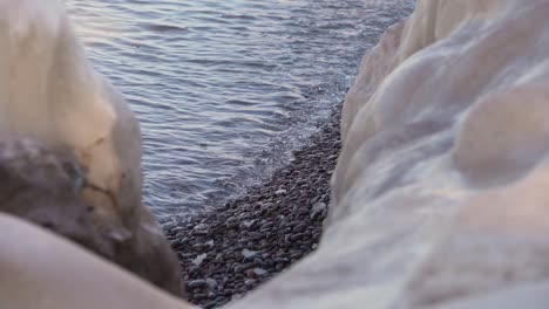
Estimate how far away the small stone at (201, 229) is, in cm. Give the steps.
Edge pixels: (192, 229), (208, 229)
Actual span ≈ 11.6 cm
Apparent span = 208 − 192 = 16 px
Focal length ≈ 990 px
Depth = focal length × actual span ÷ apparent span = 990 × 11.6 ÷ 16 = 717.8 cm
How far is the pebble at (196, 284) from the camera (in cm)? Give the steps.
Edge pixels: (186, 285), (206, 282)
Actual span ≈ 11.6 cm
Apparent span = √((206 − 186)² + (285 − 282)²) = 20 px
Depth = focal length × actual span ÷ apparent span = 990 × 11.6 ÷ 20 = 574.2 cm
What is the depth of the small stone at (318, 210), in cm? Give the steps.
Edge pixels: (318, 202), (318, 219)
Actual span ≈ 11.3 cm
Apparent span = 219 − 202 = 17 px
Depth = focal length × actual span ÷ apparent span = 990 × 11.3 ÷ 17 = 658.1 cm
